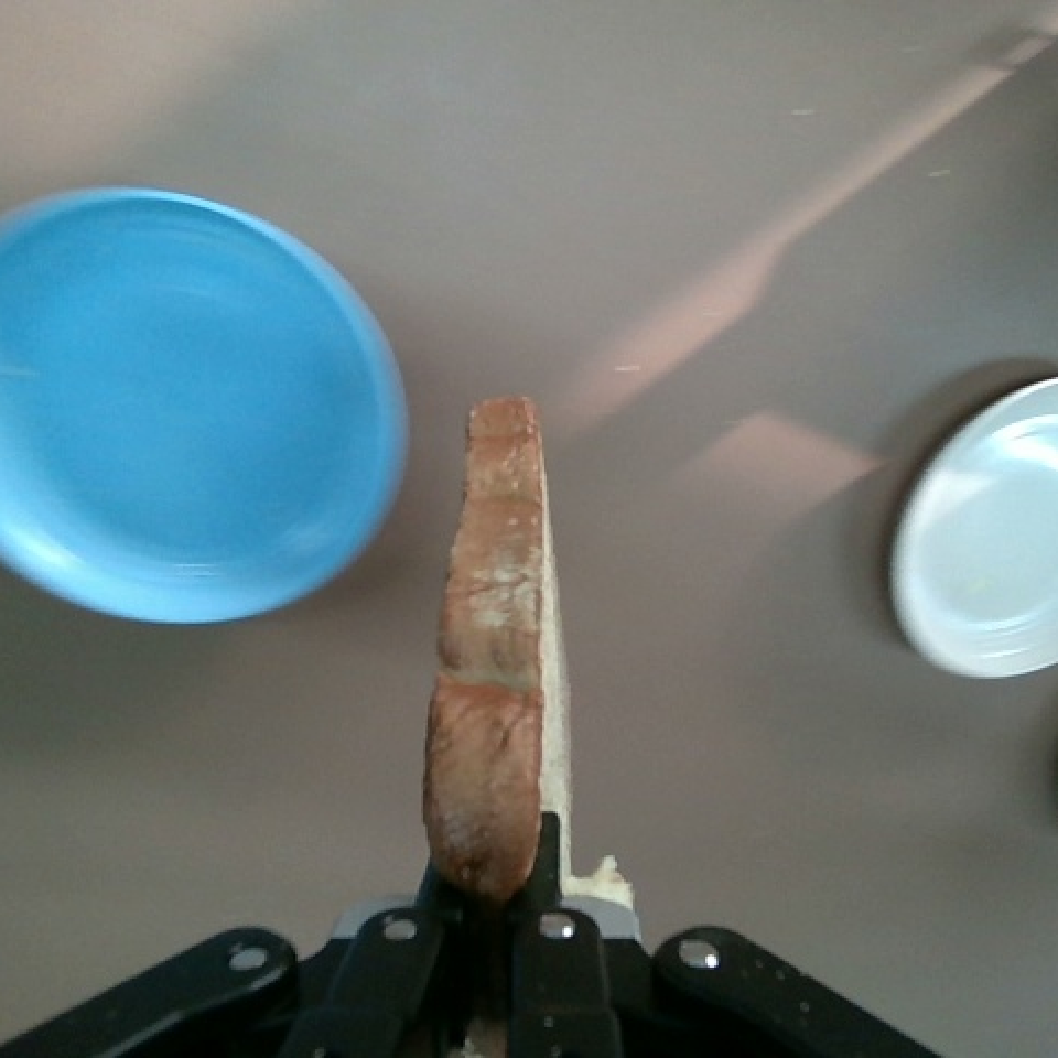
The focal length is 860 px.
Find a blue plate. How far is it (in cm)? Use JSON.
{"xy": [159, 413], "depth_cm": 40.0}
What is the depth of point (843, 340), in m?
0.469
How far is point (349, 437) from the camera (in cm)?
41.8
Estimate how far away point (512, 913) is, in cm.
12.6
